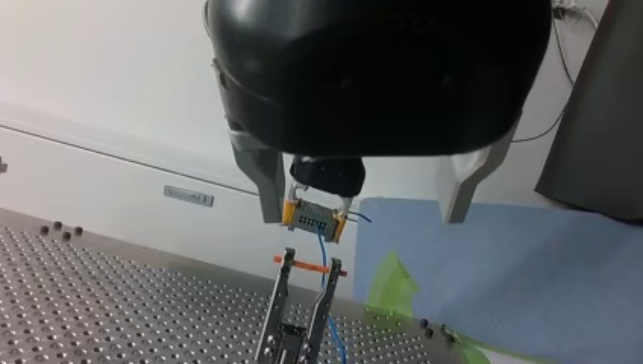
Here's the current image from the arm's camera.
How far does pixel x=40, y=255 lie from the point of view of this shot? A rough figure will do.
537 millimetres.
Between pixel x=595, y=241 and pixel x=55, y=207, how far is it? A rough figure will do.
1243 millimetres.
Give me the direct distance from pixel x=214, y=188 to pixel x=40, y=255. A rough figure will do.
577 millimetres.
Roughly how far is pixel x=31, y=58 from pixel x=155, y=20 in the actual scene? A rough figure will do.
364 millimetres.
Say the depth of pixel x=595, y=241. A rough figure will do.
1009 millimetres.
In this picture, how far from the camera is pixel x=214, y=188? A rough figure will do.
1104 millimetres.
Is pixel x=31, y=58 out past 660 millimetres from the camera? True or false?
True.
